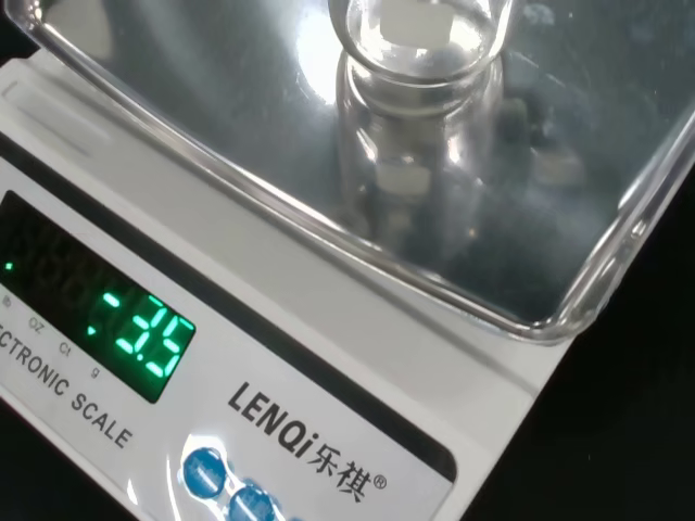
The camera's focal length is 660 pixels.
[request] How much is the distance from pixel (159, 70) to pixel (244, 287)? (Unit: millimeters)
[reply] 67 mm
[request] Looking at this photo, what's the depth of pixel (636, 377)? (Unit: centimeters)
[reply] 22.0 cm
